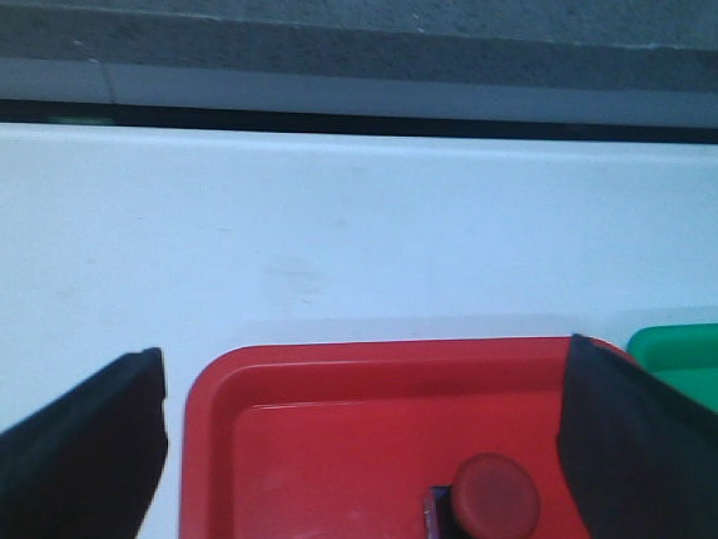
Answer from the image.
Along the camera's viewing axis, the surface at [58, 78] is 389 millimeters out.
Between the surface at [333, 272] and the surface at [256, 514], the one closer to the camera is the surface at [256, 514].
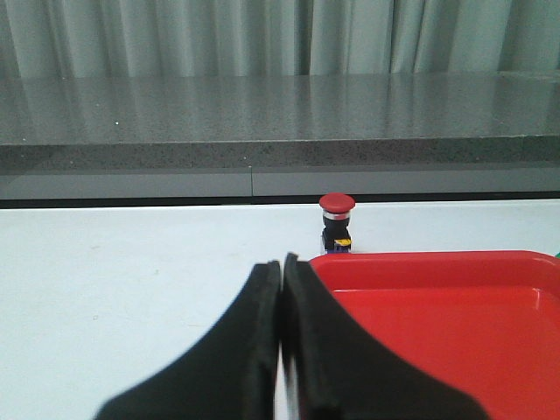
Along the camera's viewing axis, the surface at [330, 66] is 1096 millimeters out.
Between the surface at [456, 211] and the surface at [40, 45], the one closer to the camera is the surface at [456, 211].
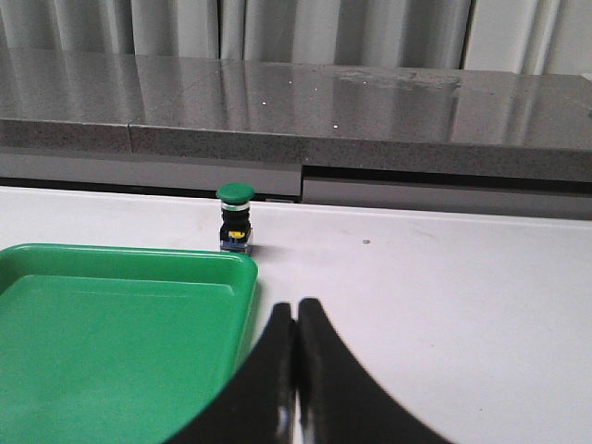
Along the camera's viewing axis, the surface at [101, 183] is 641 millimeters out.
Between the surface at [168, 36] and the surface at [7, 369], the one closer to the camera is the surface at [7, 369].
